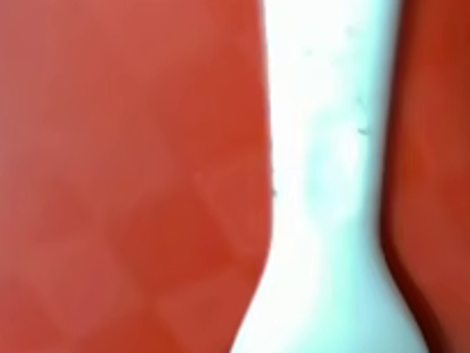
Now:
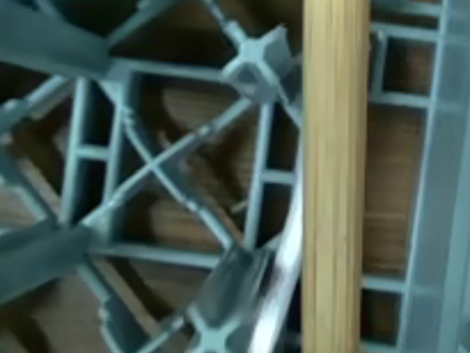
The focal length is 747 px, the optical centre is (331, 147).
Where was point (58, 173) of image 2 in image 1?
out of view
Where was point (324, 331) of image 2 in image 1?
moved
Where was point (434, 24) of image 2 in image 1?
out of view
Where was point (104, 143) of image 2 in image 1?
out of view
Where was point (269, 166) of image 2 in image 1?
out of view
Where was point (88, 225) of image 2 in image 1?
out of view
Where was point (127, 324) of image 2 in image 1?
out of view
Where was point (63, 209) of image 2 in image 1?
out of view
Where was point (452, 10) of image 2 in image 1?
out of view
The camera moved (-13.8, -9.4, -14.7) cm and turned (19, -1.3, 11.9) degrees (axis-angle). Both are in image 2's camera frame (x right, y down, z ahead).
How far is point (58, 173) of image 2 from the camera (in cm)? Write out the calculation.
Match in image 1: out of view, so can't triangulate
Depth by eye: about 21.6 cm
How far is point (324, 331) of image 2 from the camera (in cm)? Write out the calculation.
Match in image 1: it moved, so can't triangulate
Depth by eye: about 8.6 cm
